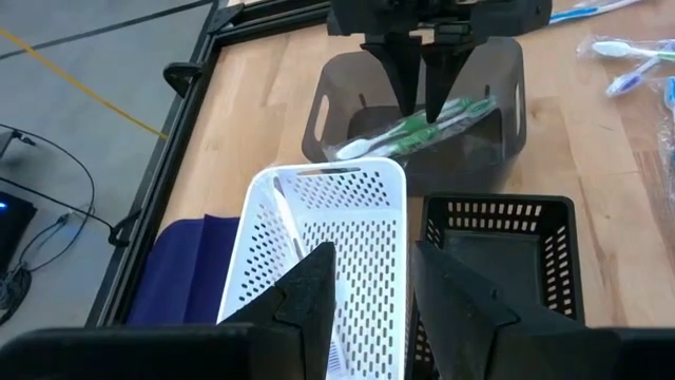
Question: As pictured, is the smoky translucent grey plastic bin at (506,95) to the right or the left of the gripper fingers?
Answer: right

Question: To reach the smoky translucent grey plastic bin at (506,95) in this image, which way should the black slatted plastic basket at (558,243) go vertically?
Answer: up

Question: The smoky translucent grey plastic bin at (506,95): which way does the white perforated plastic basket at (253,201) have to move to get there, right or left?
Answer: right

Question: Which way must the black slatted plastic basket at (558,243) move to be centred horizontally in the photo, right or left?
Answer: left

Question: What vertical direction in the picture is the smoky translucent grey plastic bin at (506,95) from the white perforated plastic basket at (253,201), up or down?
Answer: up

